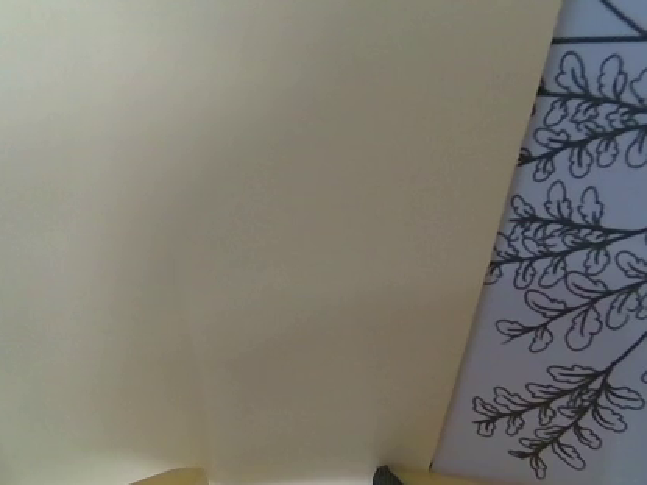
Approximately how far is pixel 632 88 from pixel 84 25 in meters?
0.068

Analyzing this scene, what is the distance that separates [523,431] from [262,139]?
0.167ft

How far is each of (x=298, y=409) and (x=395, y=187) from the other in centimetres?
3.7

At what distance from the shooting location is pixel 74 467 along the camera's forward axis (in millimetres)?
110

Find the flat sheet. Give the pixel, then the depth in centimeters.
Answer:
[200,198], 8.4 centimeters

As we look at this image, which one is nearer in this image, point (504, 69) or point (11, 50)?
point (504, 69)

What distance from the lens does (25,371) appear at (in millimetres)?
107

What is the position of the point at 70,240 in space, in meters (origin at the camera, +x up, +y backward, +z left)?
(0.000, -0.094, 0.040)

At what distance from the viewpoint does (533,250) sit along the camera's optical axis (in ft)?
0.236

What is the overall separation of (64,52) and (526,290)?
0.229 ft

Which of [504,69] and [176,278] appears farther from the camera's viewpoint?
[176,278]

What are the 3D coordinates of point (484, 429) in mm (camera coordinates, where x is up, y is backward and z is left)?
(-25, -82, -21)

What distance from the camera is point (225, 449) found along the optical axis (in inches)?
3.85

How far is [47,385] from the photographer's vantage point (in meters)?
0.106

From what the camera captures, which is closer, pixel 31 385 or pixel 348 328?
pixel 348 328

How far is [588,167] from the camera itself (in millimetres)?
67

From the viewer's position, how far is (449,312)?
0.255 ft

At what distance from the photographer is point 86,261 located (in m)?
0.094
